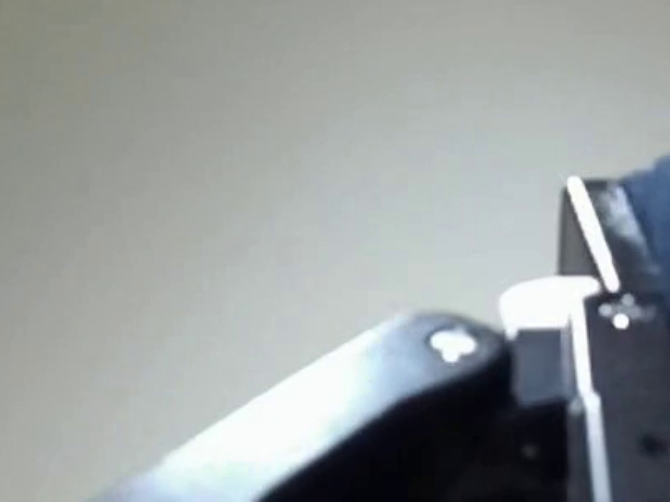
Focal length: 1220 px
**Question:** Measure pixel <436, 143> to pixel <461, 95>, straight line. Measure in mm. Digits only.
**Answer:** 110

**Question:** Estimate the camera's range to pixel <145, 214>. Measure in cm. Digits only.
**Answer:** 249.7

